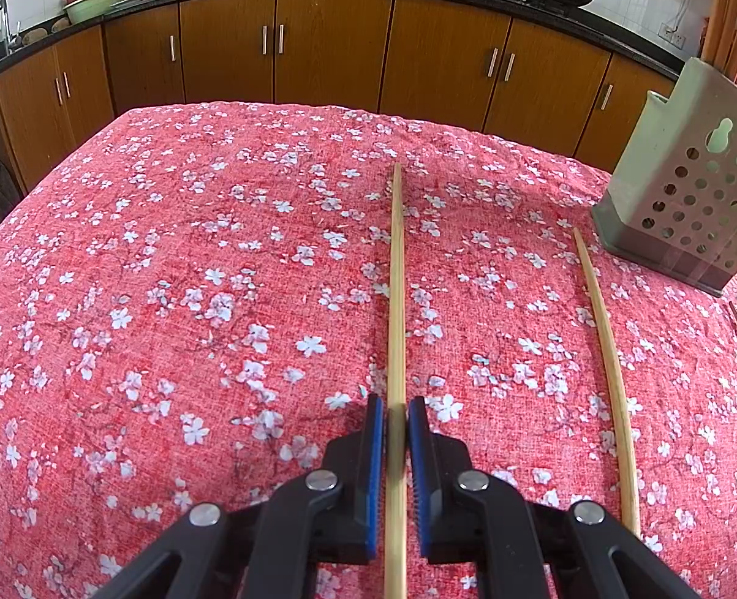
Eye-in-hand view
[INFO] 3D dist the red flower cloth at pixel x=150, y=316 to the surface at x=634, y=416: 22.4 cm.
[INFO] distance between the surface at x=666, y=131 and the surface at x=686, y=164: 2.3 cm.
[INFO] Euclidean the surface at x=490, y=325–the surface at x=97, y=481: 17.6 cm.
[INFO] the red flower cloth at pixel x=150, y=316 z-depth: 14.8 cm.
